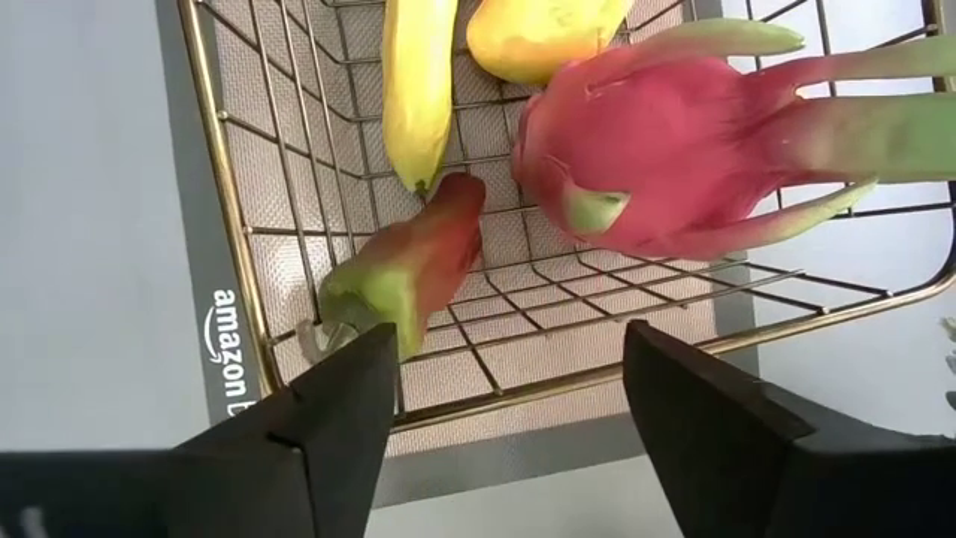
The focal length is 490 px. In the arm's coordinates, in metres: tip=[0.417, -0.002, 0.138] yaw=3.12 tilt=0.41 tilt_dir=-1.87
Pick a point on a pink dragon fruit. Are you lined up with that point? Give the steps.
Pink dragon fruit: pixel (675, 138)
Where the gripper would land: (461, 312)
Offset right in the picture ≈ 0.059 m
Offset up in the picture ≈ 0.061 m
Picture right, in the arm's axes = (cos(yaw), sin(yaw)) = (cos(3.12), sin(3.12)) = (-1.000, 0.022)
Picture up, in the arm's axes = (-sin(yaw), cos(yaw)) = (-0.022, -1.000)
Move = offset right · picture right + offset up · picture up = 0.059 · (-1.000, 0.022) + 0.061 · (-0.022, -1.000) = (-0.060, -0.060) m
New position = tip + move = (0.417, -0.002) + (-0.060, -0.060) = (0.357, -0.062) m
Distance to move = √((-0.060)² + (-0.060)²) = 0.085 m
Lined up (within 0.02 m)? 0.085 ≥ 0.02, so no
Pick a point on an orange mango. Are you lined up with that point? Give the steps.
Orange mango: pixel (541, 35)
Where the gripper would land: (461, 312)
Offset right in the picture ≈ 0.030 m
Offset up in the picture ≈ 0.124 m
Picture right, in the arm's axes = (cos(yaw), sin(yaw)) = (cos(3.12), sin(3.12)) = (-1.000, 0.022)
Picture up, in the arm's axes = (-sin(yaw), cos(yaw)) = (-0.022, -1.000)
Move = offset right · picture right + offset up · picture up = 0.030 · (-1.000, 0.022) + 0.124 · (-0.022, -1.000) = (-0.033, -0.123) m
New position = tip + move = (0.417, -0.002) + (-0.033, -0.123) = (0.384, -0.125) m
Distance to move = √((-0.033)² + (-0.123)²) = 0.127 m
Lined up (within 0.02 m)? 0.127 ≥ 0.02, so no
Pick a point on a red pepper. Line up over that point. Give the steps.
Red pepper: pixel (407, 268)
Where the gripper would land: (461, 312)
Offset right in the picture ≈ -0.026 m
Offset up in the picture ≈ 0.018 m
Picture right, in the arm's axes = (cos(yaw), sin(yaw)) = (cos(3.12), sin(3.12)) = (-1.000, 0.022)
Picture up, in the arm's axes = (-sin(yaw), cos(yaw)) = (-0.022, -1.000)
Move = offset right · picture right + offset up · picture up = -0.026 · (-1.000, 0.022) + 0.018 · (-0.022, -1.000) = (0.026, -0.019) m
New position = tip + move = (0.417, -0.002) + (0.026, -0.019) = (0.443, -0.021) m
Distance to move = √(0.026² + (-0.019)²) = 0.032 m
Lined up before moving (within 0.02 m)? 0.032 ≥ 0.02, so no
